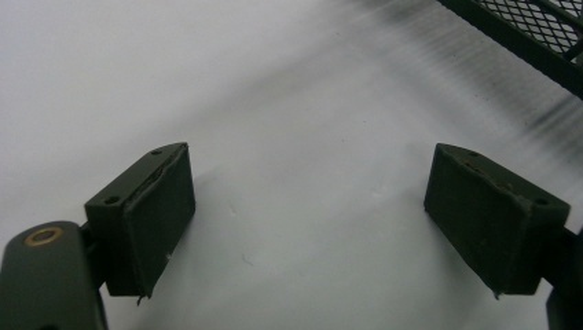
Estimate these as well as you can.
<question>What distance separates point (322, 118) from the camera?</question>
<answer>~6.0 in</answer>
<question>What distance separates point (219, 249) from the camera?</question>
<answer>~4.9 in</answer>
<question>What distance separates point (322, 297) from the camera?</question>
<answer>~4.7 in</answer>
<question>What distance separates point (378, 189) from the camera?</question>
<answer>~5.4 in</answer>
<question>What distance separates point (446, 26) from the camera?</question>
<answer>~7.1 in</answer>
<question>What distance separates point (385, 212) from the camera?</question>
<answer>~5.2 in</answer>
